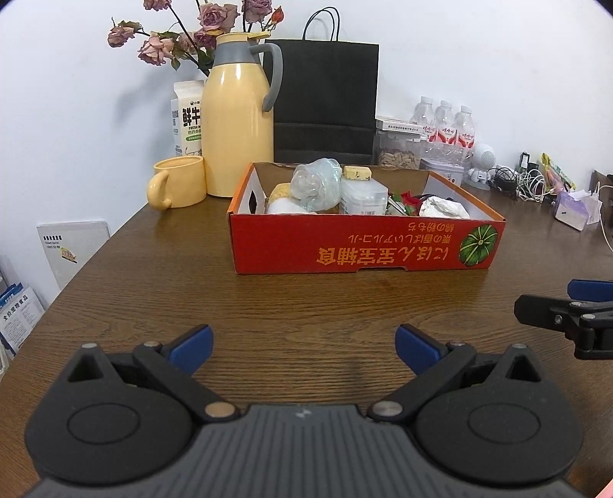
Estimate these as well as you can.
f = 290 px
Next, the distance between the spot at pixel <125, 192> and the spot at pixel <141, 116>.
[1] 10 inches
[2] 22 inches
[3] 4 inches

[1] 10 inches

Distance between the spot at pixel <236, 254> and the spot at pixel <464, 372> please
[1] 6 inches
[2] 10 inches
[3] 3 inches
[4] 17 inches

[2] 10 inches

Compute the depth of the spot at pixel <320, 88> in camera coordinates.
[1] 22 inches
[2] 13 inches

[1] 22 inches

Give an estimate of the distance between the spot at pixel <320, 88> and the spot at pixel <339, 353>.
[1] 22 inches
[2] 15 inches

[1] 22 inches

